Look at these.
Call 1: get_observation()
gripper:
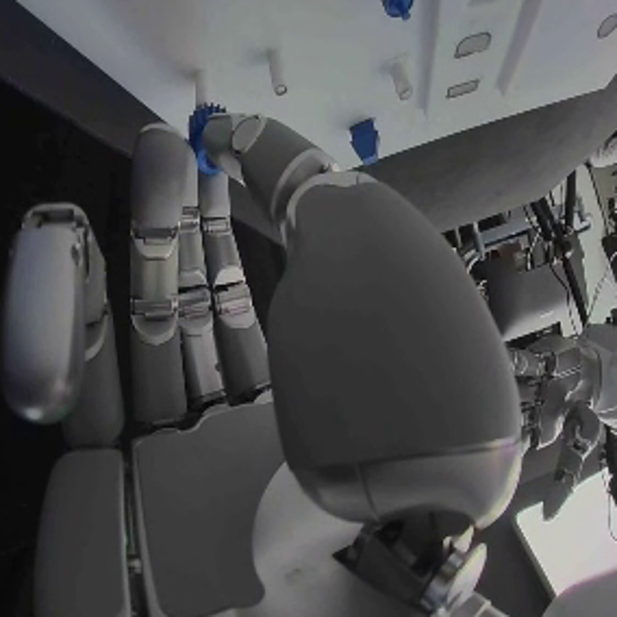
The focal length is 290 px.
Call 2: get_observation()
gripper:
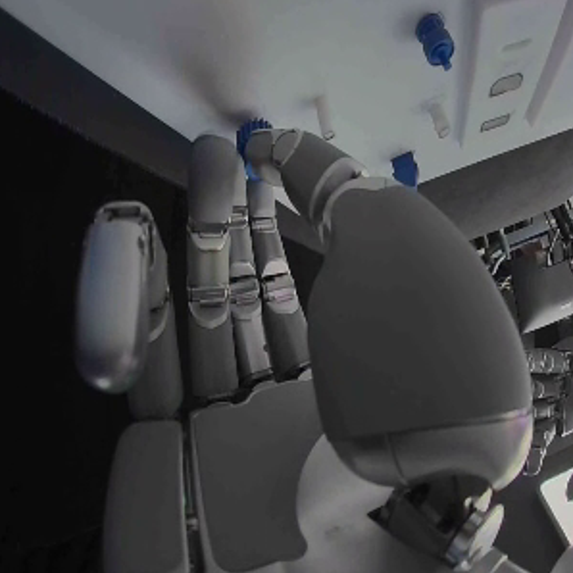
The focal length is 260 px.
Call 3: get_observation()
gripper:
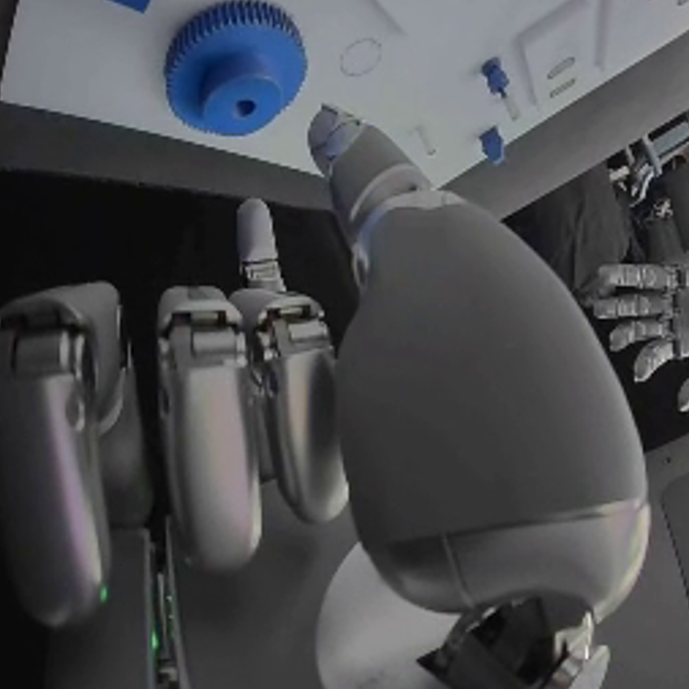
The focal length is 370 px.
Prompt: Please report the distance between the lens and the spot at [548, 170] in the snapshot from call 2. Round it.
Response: 22 cm

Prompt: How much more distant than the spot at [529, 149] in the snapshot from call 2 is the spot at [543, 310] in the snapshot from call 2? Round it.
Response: 78 cm

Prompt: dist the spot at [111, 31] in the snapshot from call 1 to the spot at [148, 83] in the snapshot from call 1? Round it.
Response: 3 cm

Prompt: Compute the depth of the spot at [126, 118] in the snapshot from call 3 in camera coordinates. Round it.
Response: 13 cm

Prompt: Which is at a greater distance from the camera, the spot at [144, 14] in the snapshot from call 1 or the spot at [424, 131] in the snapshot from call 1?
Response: the spot at [424, 131] in the snapshot from call 1

